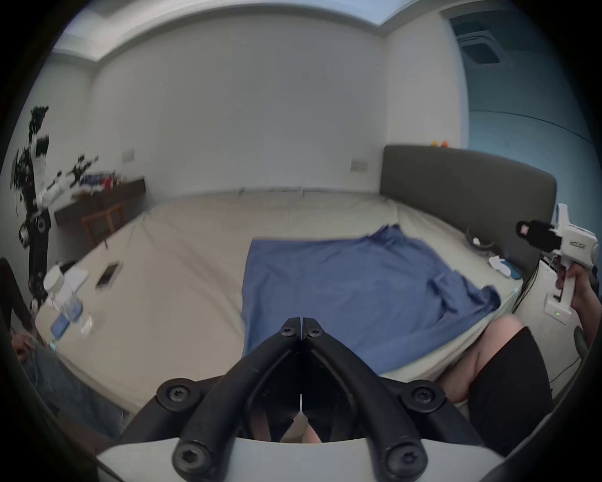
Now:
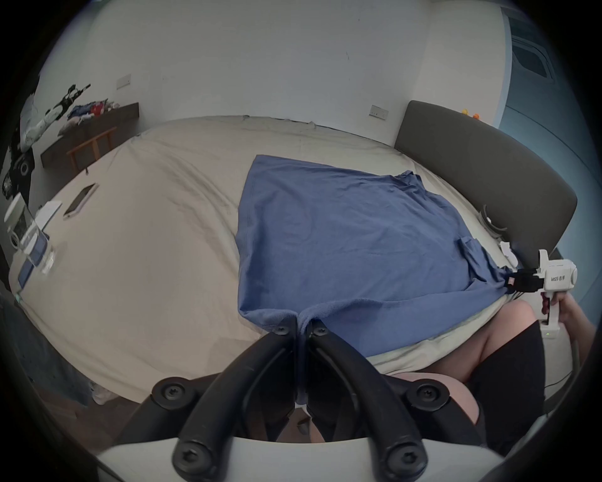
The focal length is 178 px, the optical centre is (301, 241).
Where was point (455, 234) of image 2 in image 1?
[429, 275]
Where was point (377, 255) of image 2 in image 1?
[346, 316]
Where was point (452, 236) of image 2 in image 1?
[426, 277]
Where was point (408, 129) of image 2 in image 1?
[388, 173]
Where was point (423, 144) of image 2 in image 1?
[403, 185]
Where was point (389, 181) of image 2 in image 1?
[366, 241]
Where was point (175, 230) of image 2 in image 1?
[198, 312]
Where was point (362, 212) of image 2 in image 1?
[337, 282]
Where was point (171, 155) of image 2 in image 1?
[182, 240]
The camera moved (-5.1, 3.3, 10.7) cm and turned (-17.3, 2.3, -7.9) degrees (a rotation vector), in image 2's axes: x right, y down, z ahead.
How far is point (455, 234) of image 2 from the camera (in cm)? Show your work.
In image 1: (429, 275)
Lens distortion: too large to triangulate
Depth by eye ≈ 33.0 cm
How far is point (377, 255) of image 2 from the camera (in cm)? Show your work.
In image 1: (346, 316)
Lens distortion: too large to triangulate
Depth by eye ≈ 24.4 cm
